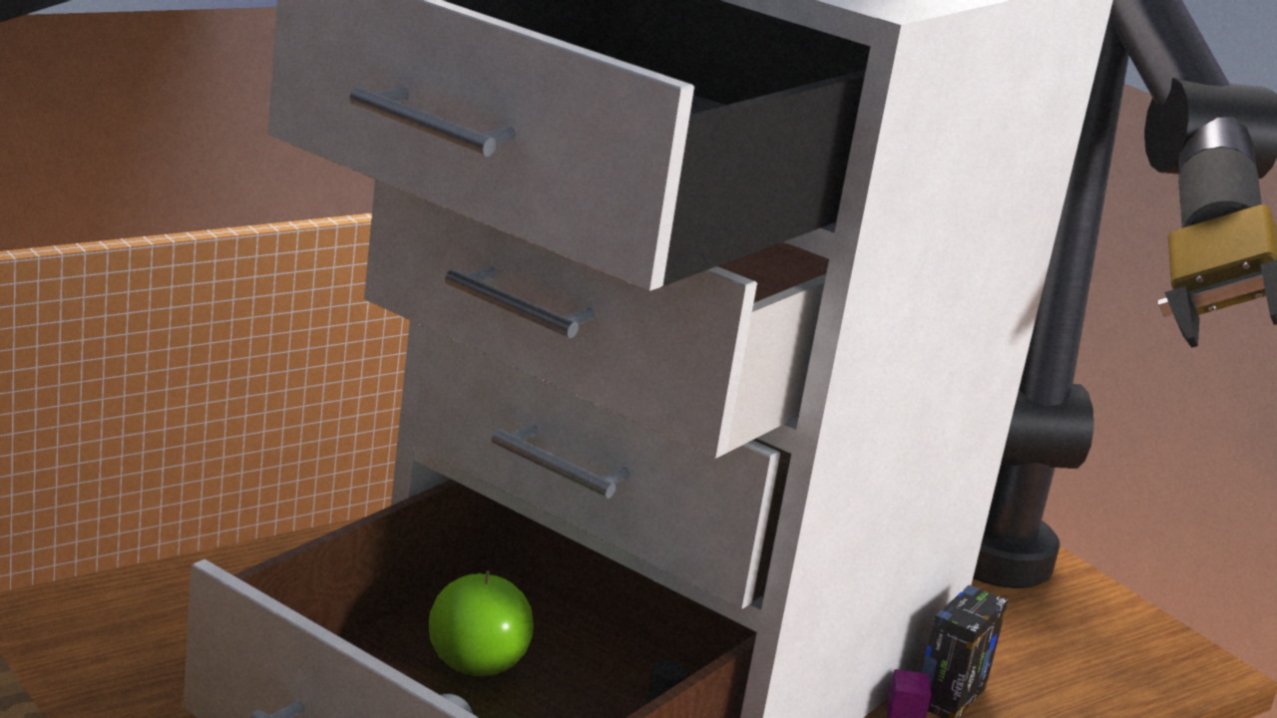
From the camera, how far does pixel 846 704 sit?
1463 millimetres

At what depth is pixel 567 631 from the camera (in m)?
1.516

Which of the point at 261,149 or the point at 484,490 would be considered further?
the point at 261,149

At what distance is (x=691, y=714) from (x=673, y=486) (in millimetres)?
155

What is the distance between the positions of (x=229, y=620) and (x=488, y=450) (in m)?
0.231

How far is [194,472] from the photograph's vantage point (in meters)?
1.903

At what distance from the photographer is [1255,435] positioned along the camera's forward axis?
4.170m

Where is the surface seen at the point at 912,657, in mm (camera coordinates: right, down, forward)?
(218, 238, 1544)

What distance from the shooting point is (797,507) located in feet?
4.201

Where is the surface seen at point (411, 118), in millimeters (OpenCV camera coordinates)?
(-129, -137, 1100)

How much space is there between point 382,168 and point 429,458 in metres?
0.360

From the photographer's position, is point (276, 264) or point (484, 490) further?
point (276, 264)

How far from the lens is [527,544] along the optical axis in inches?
61.85

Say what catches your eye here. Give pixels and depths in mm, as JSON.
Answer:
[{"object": "block", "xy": [908, 695], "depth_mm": 1482}]

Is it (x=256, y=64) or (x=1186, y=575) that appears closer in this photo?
(x=1186, y=575)

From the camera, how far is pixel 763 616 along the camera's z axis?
4.332 feet

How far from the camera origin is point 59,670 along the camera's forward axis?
1.408 meters

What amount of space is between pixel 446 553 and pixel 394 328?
0.489 metres
